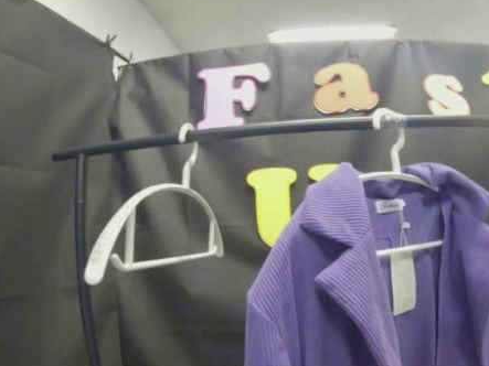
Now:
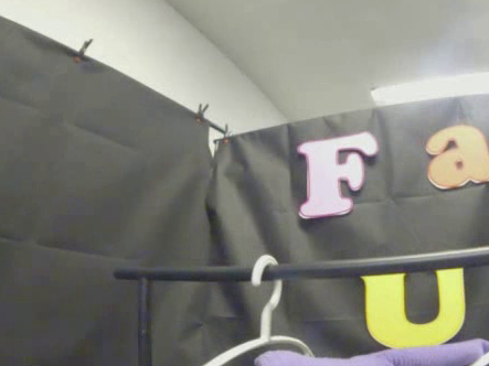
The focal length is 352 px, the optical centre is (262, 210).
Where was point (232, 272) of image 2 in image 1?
[160, 139]
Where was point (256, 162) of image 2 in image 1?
[157, 85]
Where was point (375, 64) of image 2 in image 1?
[277, 10]
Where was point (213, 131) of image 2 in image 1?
[118, 59]
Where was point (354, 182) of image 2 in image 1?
[247, 104]
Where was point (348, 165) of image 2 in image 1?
[242, 90]
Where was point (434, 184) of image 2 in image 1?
[318, 109]
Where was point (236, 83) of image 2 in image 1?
[142, 20]
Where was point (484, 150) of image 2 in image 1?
[365, 84]
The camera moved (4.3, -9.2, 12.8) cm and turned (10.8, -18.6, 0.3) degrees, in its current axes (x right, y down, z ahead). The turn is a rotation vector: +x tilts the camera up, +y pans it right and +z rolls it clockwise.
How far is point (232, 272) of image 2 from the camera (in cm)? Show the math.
Same point in image 1: (160, 139)
Lens distortion: too large to triangulate
Estimated depth ≈ 36.0 cm
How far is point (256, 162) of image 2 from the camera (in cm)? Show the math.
Same point in image 1: (157, 85)
Lens distortion: too large to triangulate
Estimated depth ≈ 132.0 cm
